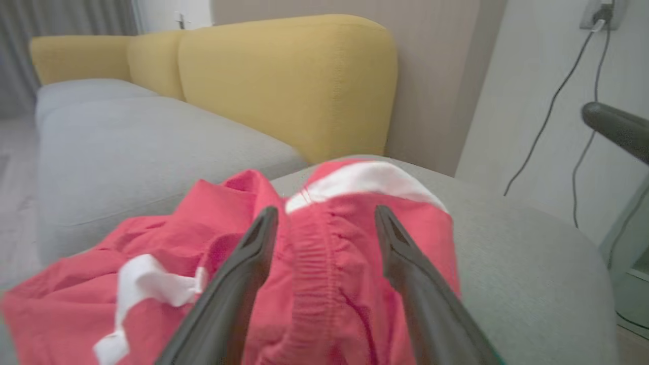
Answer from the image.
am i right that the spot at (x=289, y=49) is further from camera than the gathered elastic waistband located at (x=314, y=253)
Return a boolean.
true

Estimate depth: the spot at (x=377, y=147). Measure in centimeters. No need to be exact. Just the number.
82

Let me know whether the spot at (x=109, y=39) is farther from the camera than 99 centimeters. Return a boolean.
true

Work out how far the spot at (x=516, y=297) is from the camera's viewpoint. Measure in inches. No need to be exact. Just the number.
10

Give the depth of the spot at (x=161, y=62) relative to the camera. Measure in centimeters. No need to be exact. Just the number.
141

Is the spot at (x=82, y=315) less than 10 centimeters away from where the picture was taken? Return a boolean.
false

